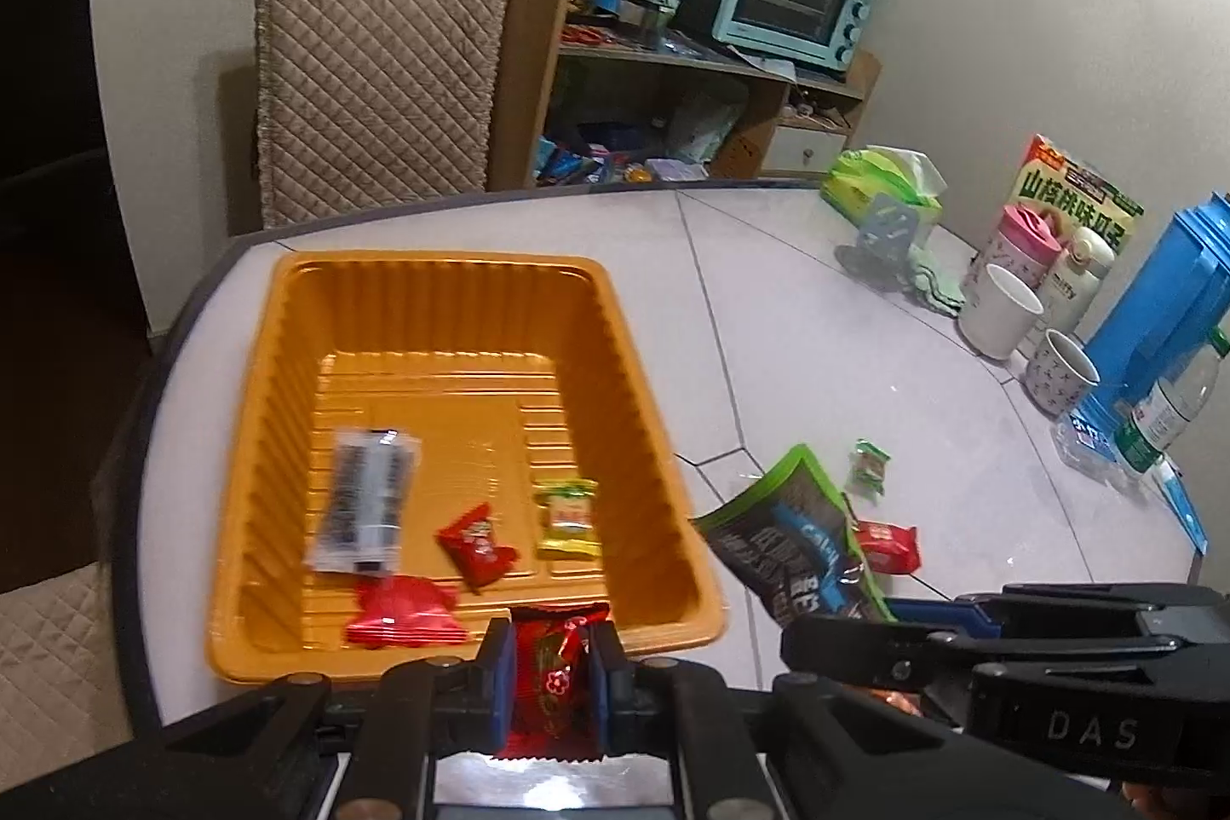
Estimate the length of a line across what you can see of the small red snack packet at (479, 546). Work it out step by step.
Physical size ≈ 3.8 cm
Edge pixels: (460, 517), (500, 577)
Size in the image = sqrt((500 - 460)^2 + (577 - 517)^2) = 72 px
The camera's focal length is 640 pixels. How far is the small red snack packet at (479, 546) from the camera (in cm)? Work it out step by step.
Depth = focal length * physical size / size in the image = 640 * 3.8 / 72 = 33.8 cm
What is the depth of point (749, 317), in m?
0.529
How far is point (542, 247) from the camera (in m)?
0.536
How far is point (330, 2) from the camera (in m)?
0.758
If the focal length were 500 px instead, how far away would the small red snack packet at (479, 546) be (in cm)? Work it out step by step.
Depth = focal length * physical size / size in the image = 500 * 3.8 / 72 = 26.4 cm
